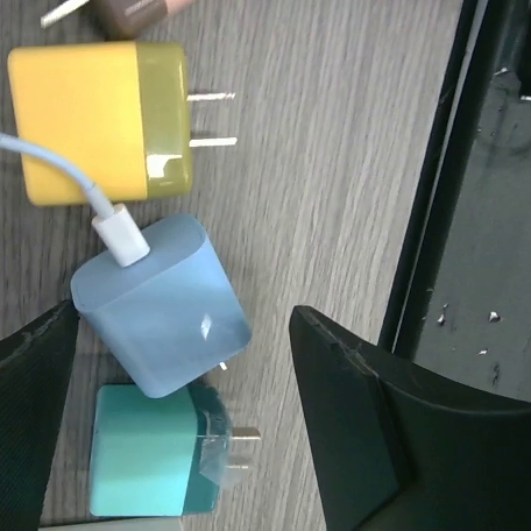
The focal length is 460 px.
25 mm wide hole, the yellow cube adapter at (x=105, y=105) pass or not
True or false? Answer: false
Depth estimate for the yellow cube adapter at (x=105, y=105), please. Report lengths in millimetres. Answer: 117
